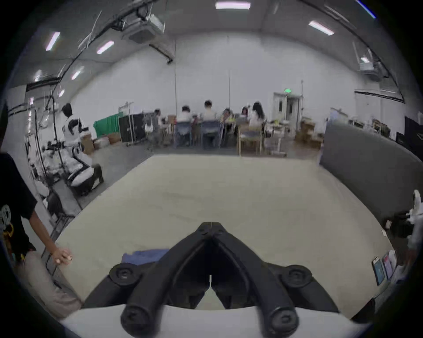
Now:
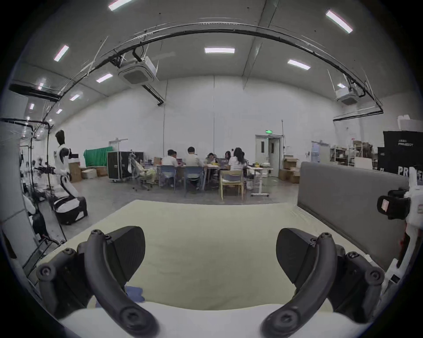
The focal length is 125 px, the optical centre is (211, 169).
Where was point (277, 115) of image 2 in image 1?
[297, 76]
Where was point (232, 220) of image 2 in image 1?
[258, 171]
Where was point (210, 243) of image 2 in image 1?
[240, 191]
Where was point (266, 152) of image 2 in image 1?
[284, 112]
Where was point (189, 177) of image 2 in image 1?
[206, 132]
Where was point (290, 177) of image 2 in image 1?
[307, 140]
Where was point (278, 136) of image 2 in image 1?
[297, 97]
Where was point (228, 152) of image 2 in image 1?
[245, 108]
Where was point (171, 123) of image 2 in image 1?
[183, 80]
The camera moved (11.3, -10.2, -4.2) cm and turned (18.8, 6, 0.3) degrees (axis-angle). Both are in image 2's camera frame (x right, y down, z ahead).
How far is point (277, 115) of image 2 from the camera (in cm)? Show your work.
Same point in image 1: (297, 76)
Lens distortion: too large to triangulate
Depth by eye: about 574.3 cm
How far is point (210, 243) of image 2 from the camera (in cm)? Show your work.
Same point in image 1: (240, 191)
Lens distortion: too large to triangulate
Depth by eye: about 71.3 cm
